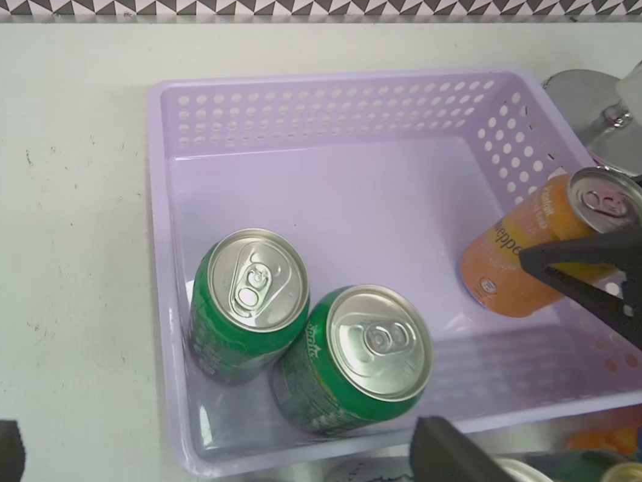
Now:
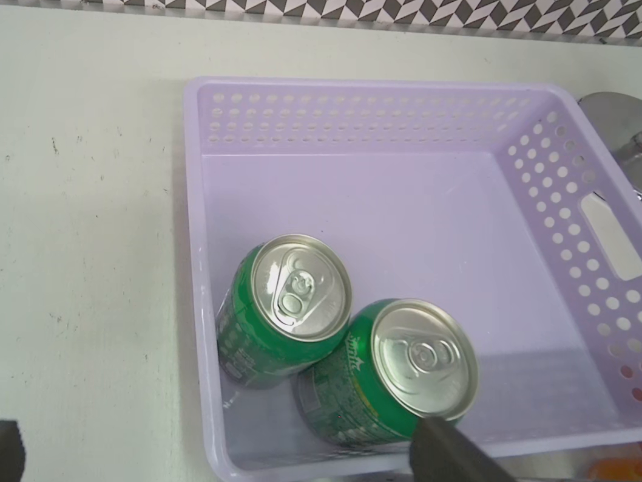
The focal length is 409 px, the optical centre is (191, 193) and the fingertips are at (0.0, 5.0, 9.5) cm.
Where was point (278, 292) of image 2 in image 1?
[235, 287]
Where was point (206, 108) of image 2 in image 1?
[171, 111]
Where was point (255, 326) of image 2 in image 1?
[214, 321]
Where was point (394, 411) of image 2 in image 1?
[351, 394]
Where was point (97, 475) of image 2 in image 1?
[78, 477]
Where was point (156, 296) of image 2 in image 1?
[132, 300]
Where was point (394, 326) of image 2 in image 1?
[350, 312]
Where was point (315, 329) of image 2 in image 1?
[272, 320]
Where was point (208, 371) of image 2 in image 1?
[175, 368]
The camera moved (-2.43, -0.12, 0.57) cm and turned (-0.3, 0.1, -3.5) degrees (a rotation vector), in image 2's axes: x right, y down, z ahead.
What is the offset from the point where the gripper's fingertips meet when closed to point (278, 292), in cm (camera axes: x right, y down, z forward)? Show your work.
In image 1: (235, 287)
Lens distortion: small
Without the rotation = (235, 287) rotated by (0.3, -0.1, 3.5) degrees = (228, 287)
Shift in x = 228 − 278 = -50 px
Pixels from centre = 228 − 191 = 37 px
Depth = (focal length × move right − pixels from centre × move ahead) / shift = (409 × (-2.43) − 37 × 0.57) / (-50) = (-993.87 − 21.09) / (-50) = -1014.96 / (-50) = 20.3 cm
Right of the camera ≈ 4.3 cm
Down from the camera ≈ 4.6 cm
Offset = (right, down, depth) − fingertips = (4.3, 4.6, 20.3) − (0.0, 5.0, 9.5) = (4.3, -0.4, 10.8) cm
Between the fingers? no
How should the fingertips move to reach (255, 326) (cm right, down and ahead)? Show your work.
In image 1: (214, 321)
Lens distortion: small
Without the rotation = (214, 321) rotated by (0.3, -0.1, 3.5) degrees = (205, 320)
Shift in x = 205 − 255 = -50 px
Pixels from centre = 205 − 191 = 14 px
Depth = (focal length × move right − pixels from centre × move ahead) / shift = (409 × (-2.43) − 14 × 0.57) / (-50) = (-993.87 − 7.98) / (-50) = -1001.85 / (-50) = 20.0 cm
Right of the camera ≈ 3.1 cm
Down from the camera ≈ 6.1 cm
Offset = (right, down, depth) − fingertips = (3.1, 6.1, 20.0) − (0.0, 5.0, 9.5) = (3.1, 1.1, 10.5) cm
Between the fingers? no
